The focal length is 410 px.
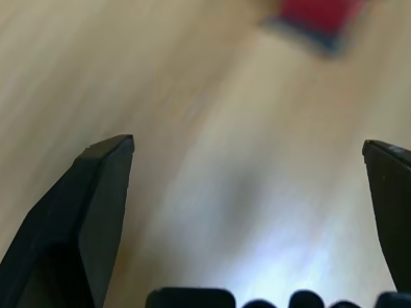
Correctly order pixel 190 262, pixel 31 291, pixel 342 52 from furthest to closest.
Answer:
pixel 342 52 > pixel 190 262 > pixel 31 291

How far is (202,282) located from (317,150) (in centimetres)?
9.1

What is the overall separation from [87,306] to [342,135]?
0.569 ft

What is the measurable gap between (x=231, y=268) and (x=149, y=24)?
135mm

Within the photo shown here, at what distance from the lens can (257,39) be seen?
22.7cm

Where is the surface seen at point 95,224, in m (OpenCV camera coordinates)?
(-0.024, 0.015, 0.090)

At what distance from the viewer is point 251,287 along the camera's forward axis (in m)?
0.204

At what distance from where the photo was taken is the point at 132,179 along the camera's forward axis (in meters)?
0.207

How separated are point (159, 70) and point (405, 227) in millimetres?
154

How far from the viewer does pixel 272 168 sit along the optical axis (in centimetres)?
21.6

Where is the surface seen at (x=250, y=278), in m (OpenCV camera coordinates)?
(0.022, 0.061, 0.205)

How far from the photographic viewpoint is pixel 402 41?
24.0cm

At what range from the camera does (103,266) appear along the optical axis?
0.096m

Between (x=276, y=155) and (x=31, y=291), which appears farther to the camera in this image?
(x=276, y=155)

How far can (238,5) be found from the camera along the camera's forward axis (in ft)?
0.752

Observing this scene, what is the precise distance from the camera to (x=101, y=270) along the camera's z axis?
0.308ft

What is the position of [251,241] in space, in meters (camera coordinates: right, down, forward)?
(0.023, 0.043, 0.208)

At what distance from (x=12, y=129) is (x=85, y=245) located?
14.1 cm

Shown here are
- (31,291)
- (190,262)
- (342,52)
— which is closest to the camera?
(31,291)

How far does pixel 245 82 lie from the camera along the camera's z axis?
22.3cm

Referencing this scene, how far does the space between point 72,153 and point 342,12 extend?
15.4 cm

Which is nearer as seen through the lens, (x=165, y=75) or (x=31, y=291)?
(x=31, y=291)
